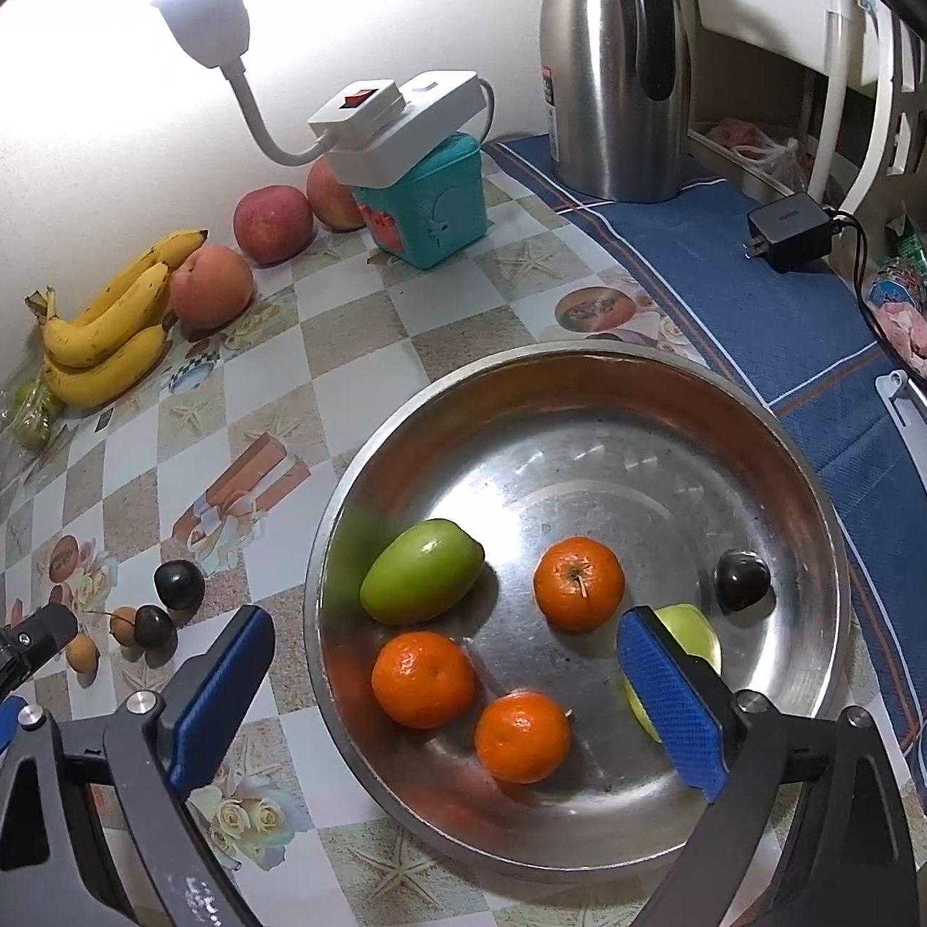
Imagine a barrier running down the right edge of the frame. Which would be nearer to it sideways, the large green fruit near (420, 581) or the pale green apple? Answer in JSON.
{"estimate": "the pale green apple"}
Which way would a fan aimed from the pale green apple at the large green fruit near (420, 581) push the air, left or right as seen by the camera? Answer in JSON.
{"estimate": "left"}
